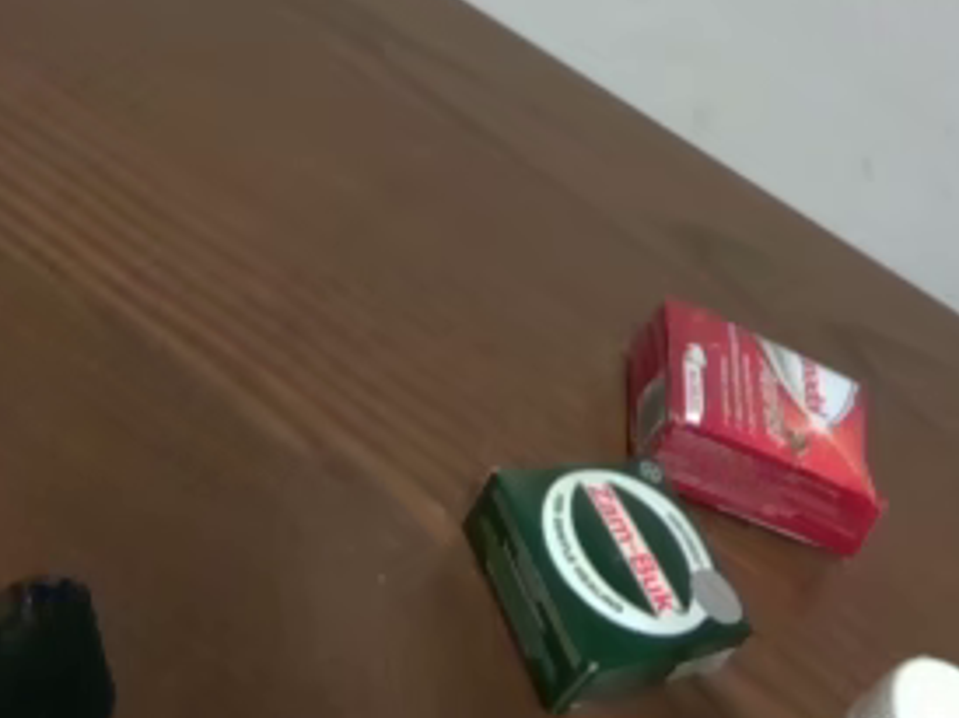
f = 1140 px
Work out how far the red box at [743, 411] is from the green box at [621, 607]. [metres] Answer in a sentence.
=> The straight-line distance between the red box at [743, 411] and the green box at [621, 607] is 0.102 metres.
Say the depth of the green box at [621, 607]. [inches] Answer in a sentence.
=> The camera sees the green box at [621, 607] at a depth of 11.8 inches.
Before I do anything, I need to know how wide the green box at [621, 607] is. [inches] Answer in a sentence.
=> Measured across, the green box at [621, 607] comes to 2.4 inches.
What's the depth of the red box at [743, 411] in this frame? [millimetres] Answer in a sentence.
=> The red box at [743, 411] sits 385 millimetres from the camera.
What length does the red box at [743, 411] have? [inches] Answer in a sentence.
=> At full length, the red box at [743, 411] measures close to 3.7 inches.
